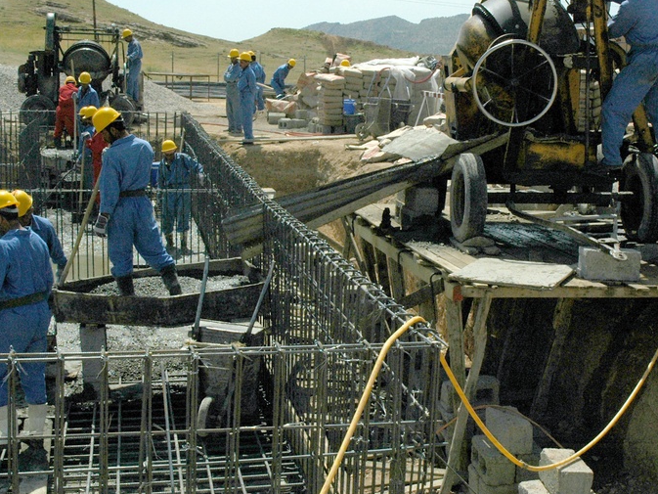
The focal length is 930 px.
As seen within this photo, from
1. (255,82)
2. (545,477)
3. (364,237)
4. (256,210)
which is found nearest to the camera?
(545,477)

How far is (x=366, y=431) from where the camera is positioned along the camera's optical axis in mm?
4099

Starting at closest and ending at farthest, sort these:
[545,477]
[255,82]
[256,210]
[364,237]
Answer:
[545,477] < [256,210] < [364,237] < [255,82]

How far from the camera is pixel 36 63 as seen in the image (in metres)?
19.2

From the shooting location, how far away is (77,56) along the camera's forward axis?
18.7 meters

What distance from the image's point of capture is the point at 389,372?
174 inches

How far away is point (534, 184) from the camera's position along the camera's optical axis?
850 centimetres

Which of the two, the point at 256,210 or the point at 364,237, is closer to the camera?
the point at 256,210

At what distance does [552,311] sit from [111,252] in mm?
4192

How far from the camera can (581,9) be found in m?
8.17

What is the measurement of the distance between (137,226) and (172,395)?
5.02ft

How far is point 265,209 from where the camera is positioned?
748 centimetres

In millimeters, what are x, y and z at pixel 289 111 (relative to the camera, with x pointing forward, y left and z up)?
(24350, 1017, 3547)

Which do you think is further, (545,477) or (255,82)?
(255,82)

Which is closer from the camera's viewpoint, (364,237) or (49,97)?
(364,237)

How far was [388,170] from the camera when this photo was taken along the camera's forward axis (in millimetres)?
8716

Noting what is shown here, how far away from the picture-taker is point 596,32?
8087 mm

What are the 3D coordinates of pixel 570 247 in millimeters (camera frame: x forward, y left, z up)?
(8618, -2259, 0)

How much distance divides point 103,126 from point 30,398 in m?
2.61

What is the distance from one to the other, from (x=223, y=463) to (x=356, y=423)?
2.47 meters

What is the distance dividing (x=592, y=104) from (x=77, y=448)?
5.35 m

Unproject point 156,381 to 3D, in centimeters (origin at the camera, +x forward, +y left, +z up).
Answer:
(703, 130, -102)

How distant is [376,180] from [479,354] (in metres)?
2.08
